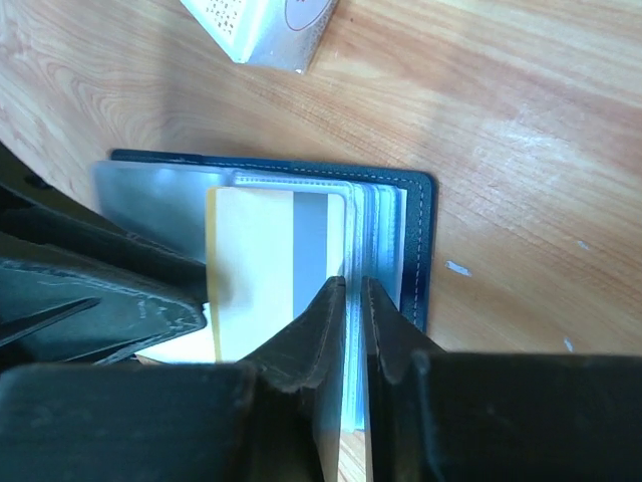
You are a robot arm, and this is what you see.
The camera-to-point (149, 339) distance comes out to 6.3 inches.
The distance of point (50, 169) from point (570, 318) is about 15.7 inches.
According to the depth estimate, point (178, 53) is 8.5 inches from the camera.
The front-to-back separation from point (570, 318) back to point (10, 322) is 1.7 inches.
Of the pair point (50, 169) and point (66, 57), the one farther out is point (50, 169).
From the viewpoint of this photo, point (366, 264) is 5.8 inches away.
